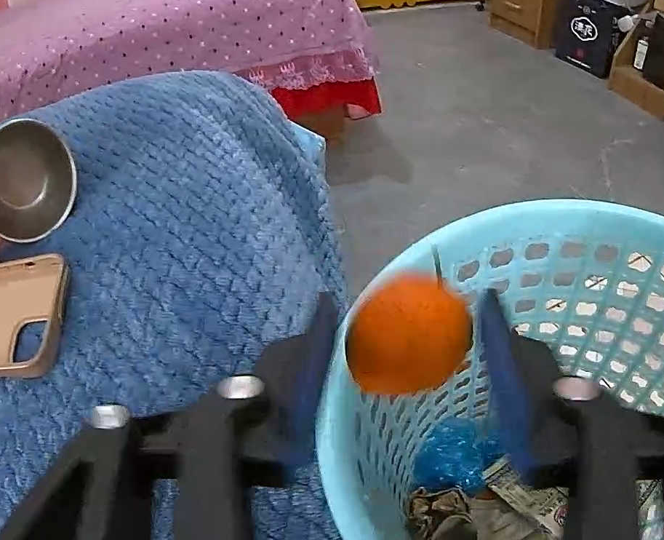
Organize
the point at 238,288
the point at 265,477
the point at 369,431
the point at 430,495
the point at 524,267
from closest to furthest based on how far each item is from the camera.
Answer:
the point at 265,477 → the point at 369,431 → the point at 238,288 → the point at 524,267 → the point at 430,495

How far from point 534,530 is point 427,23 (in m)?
2.258

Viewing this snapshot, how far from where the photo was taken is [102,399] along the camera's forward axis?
0.178 m

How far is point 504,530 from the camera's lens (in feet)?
0.938

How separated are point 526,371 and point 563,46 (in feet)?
6.503

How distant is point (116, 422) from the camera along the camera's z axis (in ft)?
0.242

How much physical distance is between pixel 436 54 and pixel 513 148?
0.783 m

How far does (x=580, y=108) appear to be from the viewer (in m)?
1.277

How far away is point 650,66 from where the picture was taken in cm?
116.9

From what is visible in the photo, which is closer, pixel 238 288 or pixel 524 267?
pixel 238 288

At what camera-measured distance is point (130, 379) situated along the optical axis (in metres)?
0.185

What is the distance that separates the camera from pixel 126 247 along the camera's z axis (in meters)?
0.238

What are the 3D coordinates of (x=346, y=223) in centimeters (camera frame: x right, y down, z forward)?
(3.2, -10.4, 99.9)

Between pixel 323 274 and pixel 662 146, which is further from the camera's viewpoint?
pixel 662 146

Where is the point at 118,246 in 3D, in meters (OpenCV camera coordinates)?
(-0.124, -0.009, 0.240)

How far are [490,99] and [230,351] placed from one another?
1.428 m

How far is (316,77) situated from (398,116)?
16.73 inches

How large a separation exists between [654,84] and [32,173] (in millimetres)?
1725

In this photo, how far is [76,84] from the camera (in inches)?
31.93

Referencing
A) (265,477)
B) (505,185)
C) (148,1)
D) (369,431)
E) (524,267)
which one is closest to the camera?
(265,477)

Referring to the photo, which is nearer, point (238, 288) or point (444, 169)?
point (238, 288)

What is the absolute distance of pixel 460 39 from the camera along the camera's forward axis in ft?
5.900

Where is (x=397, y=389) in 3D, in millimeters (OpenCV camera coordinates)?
(16, 32, 116)
